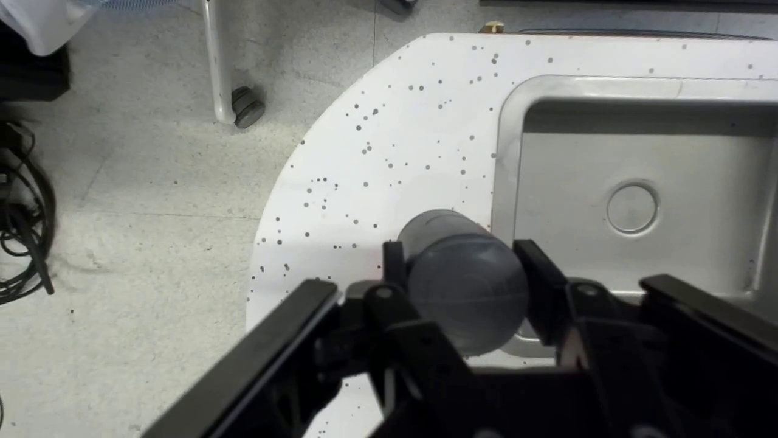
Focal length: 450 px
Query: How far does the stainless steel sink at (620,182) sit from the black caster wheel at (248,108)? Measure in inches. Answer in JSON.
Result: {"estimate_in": 24.6}
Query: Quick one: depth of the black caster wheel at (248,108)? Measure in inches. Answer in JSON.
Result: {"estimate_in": 30.5}
